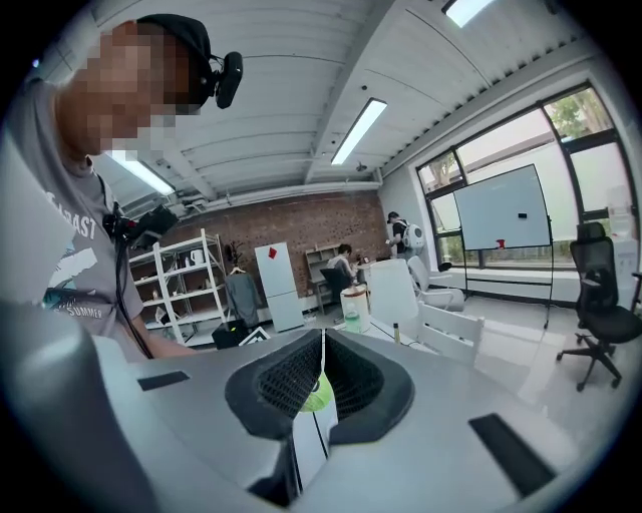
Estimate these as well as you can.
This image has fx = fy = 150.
Input: From where the camera is, is the spot at pixel (266,181) the more distant one compared to the spot at pixel (284,323)?
Output: yes
Input: How far does the camera sit from the spot at pixel (246,269), in cm?
Output: 289 centimetres
Input: which one closer to camera, the spot at pixel (188,206) or the spot at pixel (340,186)?
Output: the spot at pixel (188,206)
